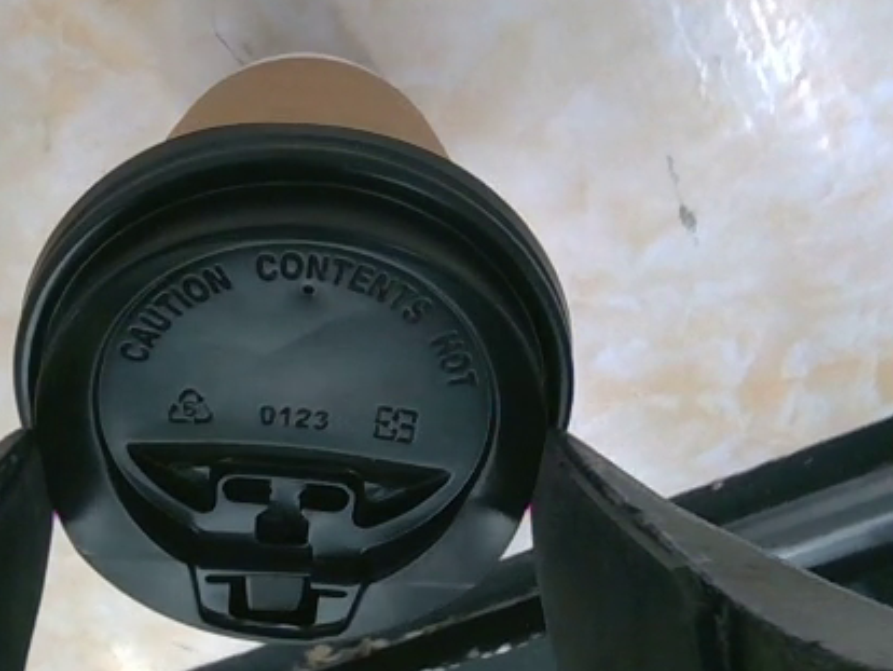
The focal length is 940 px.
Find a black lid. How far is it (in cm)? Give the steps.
Pixel: (292, 344)
Edge pixels: (18, 382), (568, 382)
Apparent size = 568 − 18 = 550 px
Actual size ≈ 8.1 cm
Depth = focal length × actual size / apparent size = 940 × 8.1 / 550 = 13.8 cm
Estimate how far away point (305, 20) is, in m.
0.230
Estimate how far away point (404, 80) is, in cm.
23.4
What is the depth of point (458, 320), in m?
0.130
